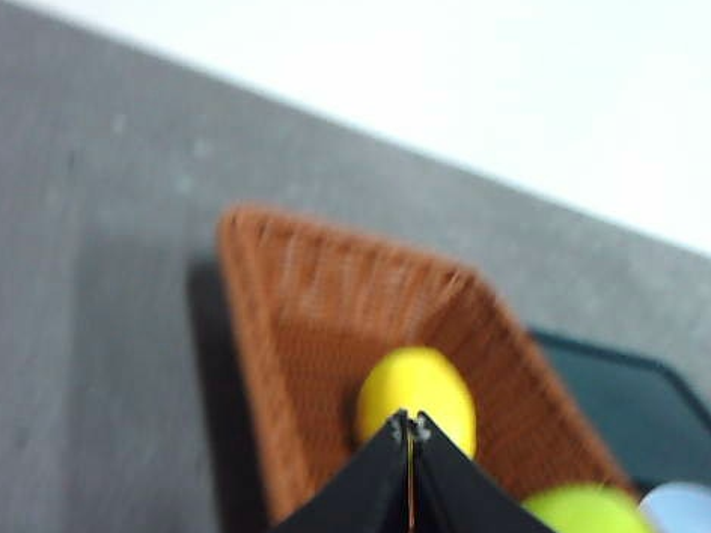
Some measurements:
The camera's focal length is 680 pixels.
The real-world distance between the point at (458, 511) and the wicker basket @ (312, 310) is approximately 341 millimeters.
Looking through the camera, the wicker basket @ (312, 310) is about 427 millimeters away.
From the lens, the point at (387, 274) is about 441 millimeters away.
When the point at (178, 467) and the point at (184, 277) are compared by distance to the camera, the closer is the point at (178, 467).
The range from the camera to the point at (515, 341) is 410 millimeters.
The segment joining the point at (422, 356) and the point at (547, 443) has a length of 88 millimeters.
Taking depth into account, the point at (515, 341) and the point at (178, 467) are 209 millimeters apart.
